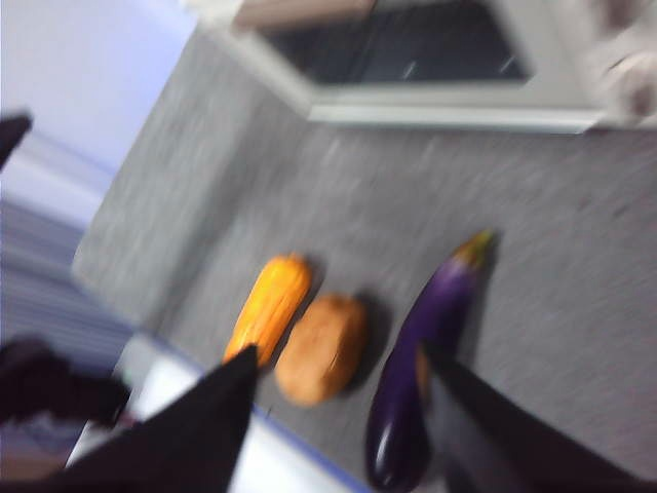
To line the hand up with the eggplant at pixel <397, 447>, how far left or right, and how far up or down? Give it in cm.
3.8 centimetres to the right and 15.7 centimetres down to line up with the eggplant at pixel <397, 447>.

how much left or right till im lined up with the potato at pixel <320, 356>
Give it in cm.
1.3 centimetres to the left.

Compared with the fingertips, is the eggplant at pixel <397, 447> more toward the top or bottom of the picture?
The eggplant at pixel <397, 447> is nearer the bottom of the picture than the fingertips.

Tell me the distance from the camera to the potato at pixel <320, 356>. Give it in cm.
Approximately 35.0 centimetres.

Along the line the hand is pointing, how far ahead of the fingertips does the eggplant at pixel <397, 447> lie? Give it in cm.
12.6 centimetres in the pointing direction.

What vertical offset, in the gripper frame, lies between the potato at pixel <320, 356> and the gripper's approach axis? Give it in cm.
A correction of 13.3 centimetres down.

